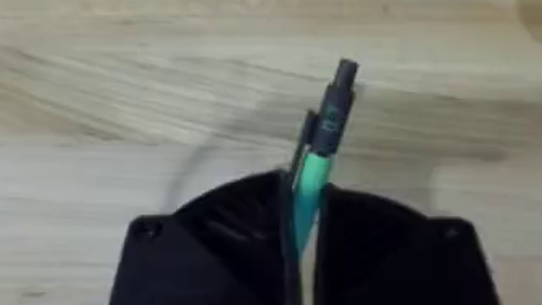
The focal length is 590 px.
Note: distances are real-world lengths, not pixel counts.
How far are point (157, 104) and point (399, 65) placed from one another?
129 mm

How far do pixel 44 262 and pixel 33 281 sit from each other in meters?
0.011

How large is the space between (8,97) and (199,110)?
0.331 ft

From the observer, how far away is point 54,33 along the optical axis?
1.045 ft

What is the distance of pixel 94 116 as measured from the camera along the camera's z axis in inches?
12.40

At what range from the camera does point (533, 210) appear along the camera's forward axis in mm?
298

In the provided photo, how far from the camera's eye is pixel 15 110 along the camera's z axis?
1.042ft

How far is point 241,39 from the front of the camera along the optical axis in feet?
1.025

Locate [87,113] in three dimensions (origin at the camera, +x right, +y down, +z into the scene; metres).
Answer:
(-0.096, -0.020, 0.315)

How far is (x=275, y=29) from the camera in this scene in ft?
1.022

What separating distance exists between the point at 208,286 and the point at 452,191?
0.655 ft

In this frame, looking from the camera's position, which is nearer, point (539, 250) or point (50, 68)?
point (539, 250)

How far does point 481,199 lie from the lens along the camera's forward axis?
300 mm

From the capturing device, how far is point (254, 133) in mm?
310

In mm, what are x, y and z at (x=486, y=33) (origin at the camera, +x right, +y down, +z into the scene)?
(113, -63, 305)

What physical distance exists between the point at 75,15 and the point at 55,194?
0.313 ft

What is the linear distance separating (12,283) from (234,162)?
0.131 metres

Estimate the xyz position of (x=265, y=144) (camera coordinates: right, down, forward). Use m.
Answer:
(-0.003, -0.004, 0.309)

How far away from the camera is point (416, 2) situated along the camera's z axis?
308mm
